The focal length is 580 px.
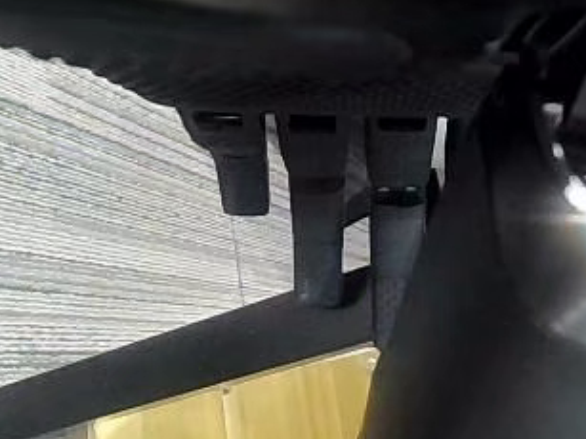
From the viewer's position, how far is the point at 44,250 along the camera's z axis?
69.1cm

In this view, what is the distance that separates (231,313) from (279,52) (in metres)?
0.179

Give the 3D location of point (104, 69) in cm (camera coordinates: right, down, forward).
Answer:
(-2.2, -1.8, 7.4)

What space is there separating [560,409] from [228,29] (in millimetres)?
51

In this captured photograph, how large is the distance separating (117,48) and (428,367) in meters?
0.050

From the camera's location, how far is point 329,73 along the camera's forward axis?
6.9 centimetres

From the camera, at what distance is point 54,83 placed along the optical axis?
757 millimetres

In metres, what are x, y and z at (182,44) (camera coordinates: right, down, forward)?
(-0.011, -0.018, 0.063)

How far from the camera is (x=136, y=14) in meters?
0.058

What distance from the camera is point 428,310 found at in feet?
0.223

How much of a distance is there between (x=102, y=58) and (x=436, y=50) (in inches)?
1.48

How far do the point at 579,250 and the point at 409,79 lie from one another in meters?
0.031

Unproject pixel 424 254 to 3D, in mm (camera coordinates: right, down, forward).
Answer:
(17, 4, 71)

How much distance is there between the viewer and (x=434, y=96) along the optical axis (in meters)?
0.076

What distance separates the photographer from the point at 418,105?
80mm

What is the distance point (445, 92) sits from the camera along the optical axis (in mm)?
75

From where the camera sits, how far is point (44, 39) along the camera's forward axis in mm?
66

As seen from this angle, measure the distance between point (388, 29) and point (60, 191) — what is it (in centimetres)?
72.1
